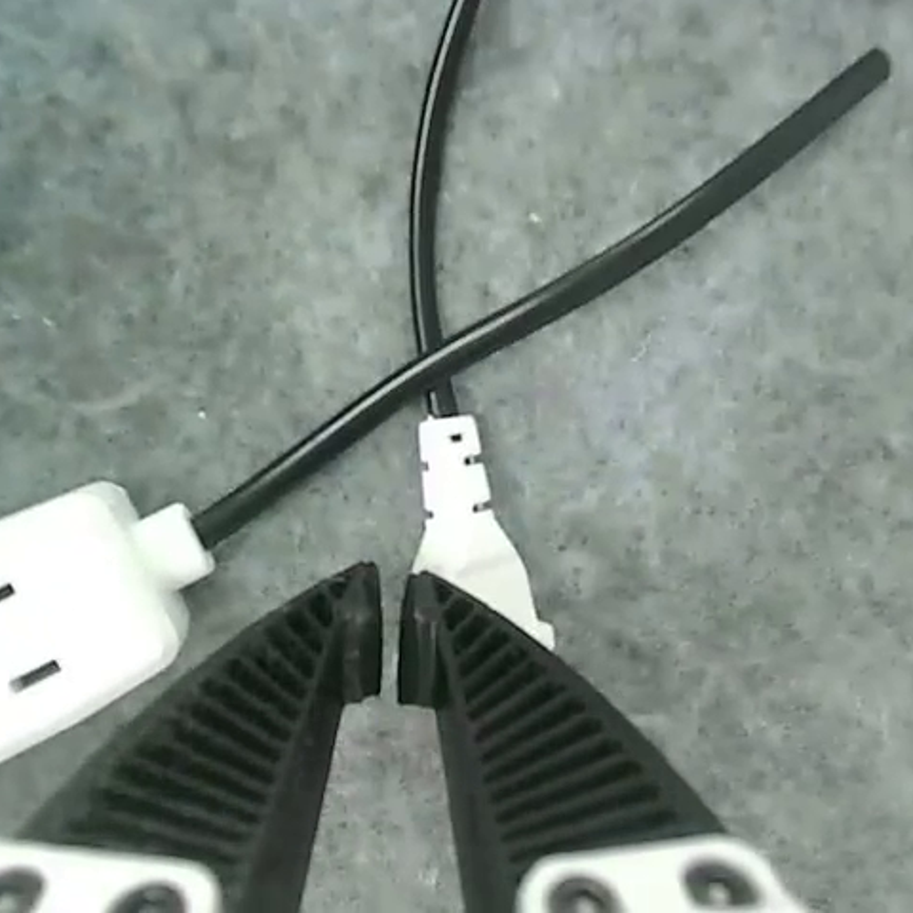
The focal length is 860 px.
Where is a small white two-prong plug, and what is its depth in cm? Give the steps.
Position in the image: (465, 505)
Edge pixels: (414, 561), (501, 528)
Apparent span = √((501 - 414)² + (561 - 528)²) = 93 px
Real span ≈ 1.6 cm
Distance = focal length · real span / apparent span = 860 · 1.6 / 93 = 14.8 cm
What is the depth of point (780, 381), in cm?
15.2
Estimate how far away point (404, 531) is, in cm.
14.9
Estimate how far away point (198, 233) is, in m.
0.140
